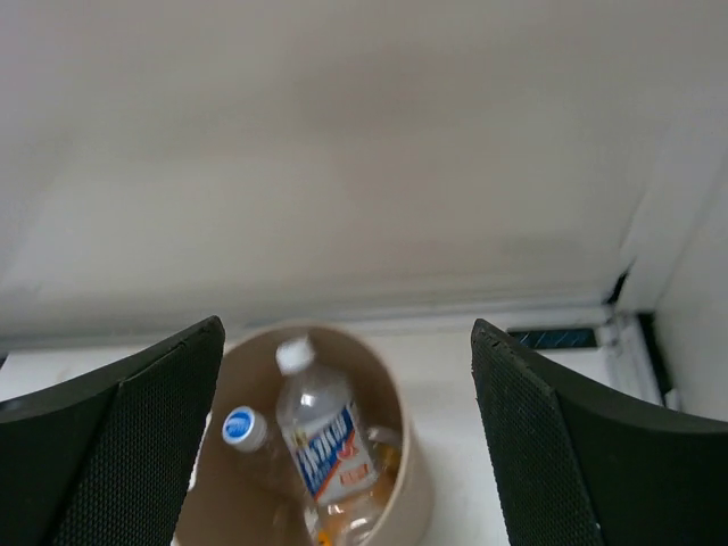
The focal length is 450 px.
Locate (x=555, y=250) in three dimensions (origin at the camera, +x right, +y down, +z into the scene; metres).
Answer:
(0.224, -0.034, 0.519)

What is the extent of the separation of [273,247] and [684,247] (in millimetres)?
464

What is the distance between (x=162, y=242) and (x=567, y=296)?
1.749 feet

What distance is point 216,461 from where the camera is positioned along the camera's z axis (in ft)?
1.208

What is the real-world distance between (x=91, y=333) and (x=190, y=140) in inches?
20.97

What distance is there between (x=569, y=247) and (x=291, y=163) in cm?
32.7

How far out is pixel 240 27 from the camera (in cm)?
33.3

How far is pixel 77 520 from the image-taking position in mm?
76

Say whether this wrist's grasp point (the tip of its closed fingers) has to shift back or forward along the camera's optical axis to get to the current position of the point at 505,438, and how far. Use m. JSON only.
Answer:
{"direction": "back", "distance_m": 0.038}

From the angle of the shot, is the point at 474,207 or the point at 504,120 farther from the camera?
the point at 474,207

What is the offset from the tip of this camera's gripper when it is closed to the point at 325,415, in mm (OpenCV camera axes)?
(-26, 98, 225)

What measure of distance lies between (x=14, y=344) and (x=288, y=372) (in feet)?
2.448

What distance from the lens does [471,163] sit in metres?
0.423

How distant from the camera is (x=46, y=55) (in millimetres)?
364

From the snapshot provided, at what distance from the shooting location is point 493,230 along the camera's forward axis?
500 mm

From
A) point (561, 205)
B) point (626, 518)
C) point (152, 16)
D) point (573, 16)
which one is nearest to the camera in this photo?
point (626, 518)

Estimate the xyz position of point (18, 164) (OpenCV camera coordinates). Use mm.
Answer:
(-370, -124, 471)

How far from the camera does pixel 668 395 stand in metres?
0.525

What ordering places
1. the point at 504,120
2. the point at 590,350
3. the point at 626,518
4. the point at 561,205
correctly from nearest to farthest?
the point at 626,518 < the point at 504,120 < the point at 561,205 < the point at 590,350

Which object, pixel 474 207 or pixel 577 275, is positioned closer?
pixel 474 207

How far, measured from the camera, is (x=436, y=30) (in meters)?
0.322

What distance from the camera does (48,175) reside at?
0.481m

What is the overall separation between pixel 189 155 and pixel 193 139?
2.3 cm

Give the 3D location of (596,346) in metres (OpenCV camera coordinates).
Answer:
(0.289, 0.083, 0.551)

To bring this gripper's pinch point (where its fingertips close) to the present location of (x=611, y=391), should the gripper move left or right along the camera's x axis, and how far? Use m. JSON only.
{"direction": "right", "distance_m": 0.056}

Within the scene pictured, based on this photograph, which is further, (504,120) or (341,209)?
(341,209)

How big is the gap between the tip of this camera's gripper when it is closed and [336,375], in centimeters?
24.6
